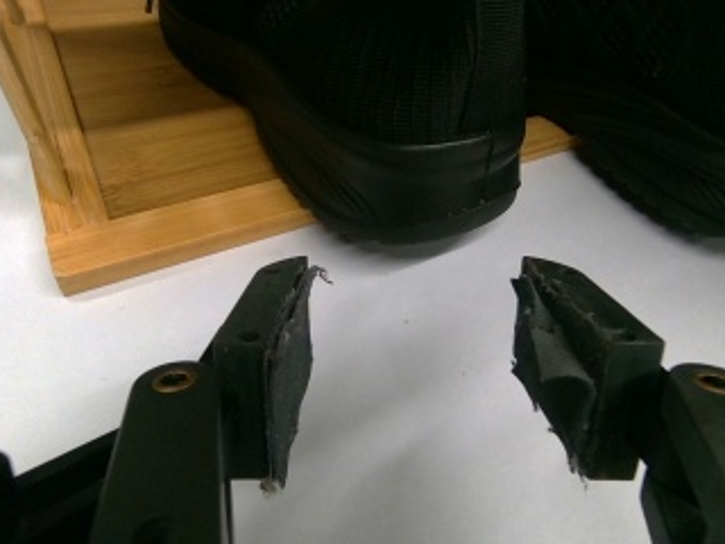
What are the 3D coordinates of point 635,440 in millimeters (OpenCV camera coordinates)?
(42, 26, 74)

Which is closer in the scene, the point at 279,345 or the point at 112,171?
the point at 279,345

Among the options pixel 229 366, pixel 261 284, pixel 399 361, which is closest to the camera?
pixel 229 366

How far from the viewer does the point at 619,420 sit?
0.074 meters

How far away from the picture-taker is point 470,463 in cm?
14.6

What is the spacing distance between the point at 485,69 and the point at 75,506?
140mm

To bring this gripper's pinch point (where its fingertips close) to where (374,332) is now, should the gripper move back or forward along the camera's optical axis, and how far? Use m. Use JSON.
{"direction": "forward", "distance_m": 0.058}

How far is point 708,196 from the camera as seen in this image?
0.656ft

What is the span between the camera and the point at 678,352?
181 mm

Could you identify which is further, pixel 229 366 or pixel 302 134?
pixel 302 134

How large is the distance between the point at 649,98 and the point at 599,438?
0.609 feet

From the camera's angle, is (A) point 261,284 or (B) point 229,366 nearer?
(B) point 229,366

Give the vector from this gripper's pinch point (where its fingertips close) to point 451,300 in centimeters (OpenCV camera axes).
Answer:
(2.1, 0.3, 7.0)

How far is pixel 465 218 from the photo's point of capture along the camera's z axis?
0.554 ft

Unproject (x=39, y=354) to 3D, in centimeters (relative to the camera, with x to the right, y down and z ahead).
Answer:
(-9.9, 2.5, 15.2)

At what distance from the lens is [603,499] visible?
0.472 ft

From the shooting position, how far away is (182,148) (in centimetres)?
21.2

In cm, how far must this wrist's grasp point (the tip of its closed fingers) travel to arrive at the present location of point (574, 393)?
4.4

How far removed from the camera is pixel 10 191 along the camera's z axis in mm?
192

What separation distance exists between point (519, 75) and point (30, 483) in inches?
6.16

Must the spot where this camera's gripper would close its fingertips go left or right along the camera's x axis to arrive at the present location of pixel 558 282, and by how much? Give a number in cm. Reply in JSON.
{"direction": "right", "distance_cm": 2.4}

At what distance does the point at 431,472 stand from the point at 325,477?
0.031 m

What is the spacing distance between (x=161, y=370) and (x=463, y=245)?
0.151 meters

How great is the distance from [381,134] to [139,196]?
0.101 meters

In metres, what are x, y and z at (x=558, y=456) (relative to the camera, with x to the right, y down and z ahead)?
(0.061, 0.057, 0.150)

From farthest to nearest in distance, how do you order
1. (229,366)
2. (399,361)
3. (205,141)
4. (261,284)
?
(205,141) > (399,361) > (261,284) > (229,366)

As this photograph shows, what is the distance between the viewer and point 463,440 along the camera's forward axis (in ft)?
0.493
